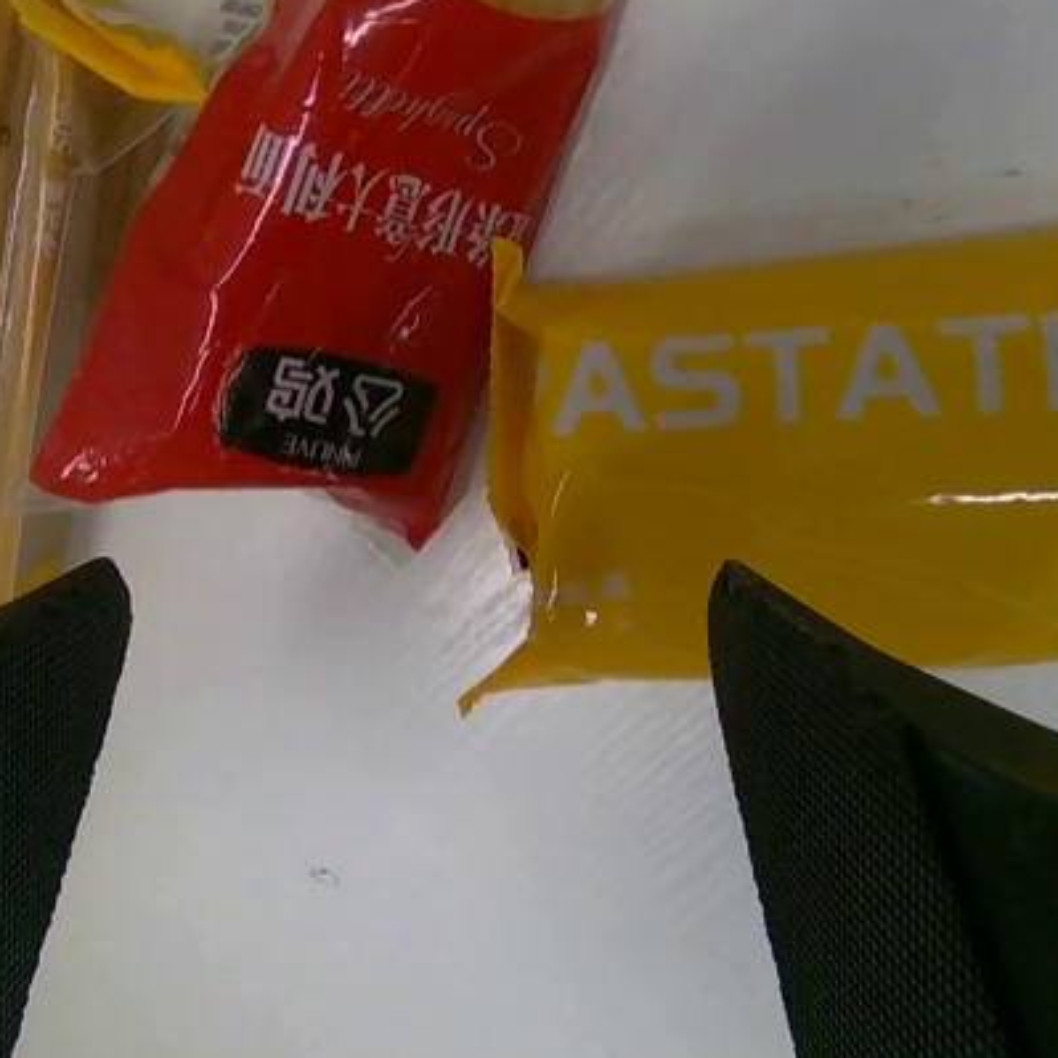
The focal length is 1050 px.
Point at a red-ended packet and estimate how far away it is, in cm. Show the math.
Location: (290, 335)
Edges: (208, 102), (542, 217)
Apparent span = √((542 − 208)² + (217 − 102)²) = 353 px
Physical span ≈ 6.4 cm
Distance = focal length × physical span ÷ apparent span = 1050 × 6.4 ÷ 353 = 19.0 cm
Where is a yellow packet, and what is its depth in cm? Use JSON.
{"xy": [1003, 452], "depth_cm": 16.1}
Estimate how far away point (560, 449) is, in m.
0.18
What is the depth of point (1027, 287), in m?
0.16
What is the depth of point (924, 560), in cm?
16.9
